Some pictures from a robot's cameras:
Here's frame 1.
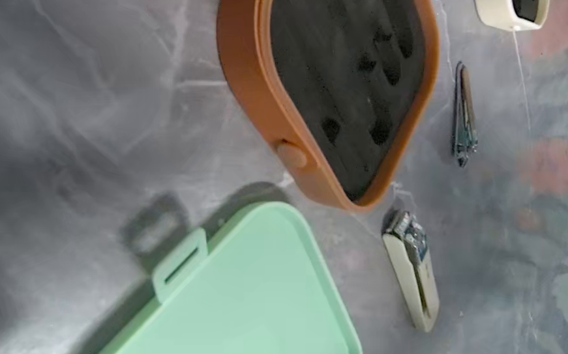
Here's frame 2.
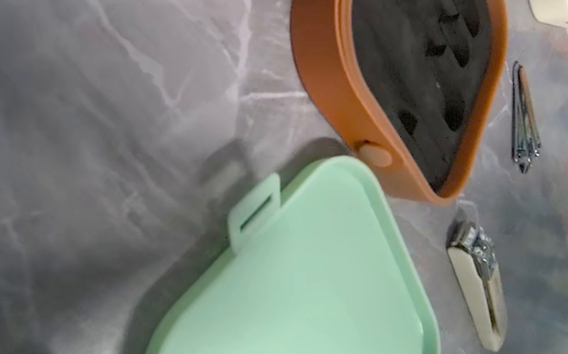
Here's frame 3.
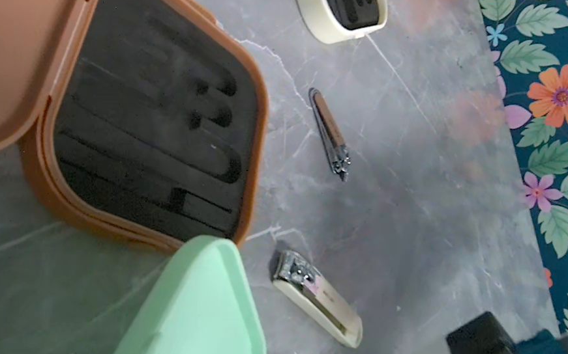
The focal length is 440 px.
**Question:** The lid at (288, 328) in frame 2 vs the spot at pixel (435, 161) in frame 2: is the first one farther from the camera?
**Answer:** No.

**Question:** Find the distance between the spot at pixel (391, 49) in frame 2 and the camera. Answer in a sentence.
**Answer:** From where the picture was taken, the spot at pixel (391, 49) in frame 2 is about 6.2 in away.

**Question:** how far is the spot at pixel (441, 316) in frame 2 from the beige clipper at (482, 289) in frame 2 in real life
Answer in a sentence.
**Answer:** The estimated distance from the spot at pixel (441, 316) in frame 2 to the beige clipper at (482, 289) in frame 2 is 1.1 in.

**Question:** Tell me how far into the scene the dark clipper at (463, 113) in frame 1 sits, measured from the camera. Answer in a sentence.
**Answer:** The dark clipper at (463, 113) in frame 1 sits 11.6 in from the camera.

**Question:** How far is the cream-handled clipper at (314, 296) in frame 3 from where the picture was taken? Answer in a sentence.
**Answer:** The picture puts the cream-handled clipper at (314, 296) in frame 3 at a depth of 9.7 in.

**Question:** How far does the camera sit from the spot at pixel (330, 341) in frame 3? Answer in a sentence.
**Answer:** The spot at pixel (330, 341) in frame 3 appears at a camera distance of 10.7 in.

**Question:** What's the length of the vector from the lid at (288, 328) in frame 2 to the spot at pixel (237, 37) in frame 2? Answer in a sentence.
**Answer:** The estimated distance from the spot at pixel (237, 37) in frame 2 to the lid at (288, 328) in frame 2 is 3.5 in.

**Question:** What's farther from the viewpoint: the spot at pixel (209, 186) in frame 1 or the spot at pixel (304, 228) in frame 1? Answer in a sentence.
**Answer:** From the camera's viewpoint, the farther of the spot at pixel (209, 186) in frame 1 and the spot at pixel (304, 228) in frame 1 is the spot at pixel (304, 228) in frame 1.

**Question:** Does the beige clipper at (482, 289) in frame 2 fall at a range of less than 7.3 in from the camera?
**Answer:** No.

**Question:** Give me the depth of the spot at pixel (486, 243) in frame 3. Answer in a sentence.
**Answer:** The spot at pixel (486, 243) in frame 3 sits 20.5 in from the camera.

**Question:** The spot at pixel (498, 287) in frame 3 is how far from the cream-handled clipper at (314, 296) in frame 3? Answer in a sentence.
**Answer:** The distance of the cream-handled clipper at (314, 296) in frame 3 from the spot at pixel (498, 287) in frame 3 is about 14.2 in.

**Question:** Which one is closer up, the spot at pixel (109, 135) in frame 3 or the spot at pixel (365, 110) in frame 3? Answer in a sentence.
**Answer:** Between the spot at pixel (109, 135) in frame 3 and the spot at pixel (365, 110) in frame 3, the lens is nearest to the spot at pixel (109, 135) in frame 3.

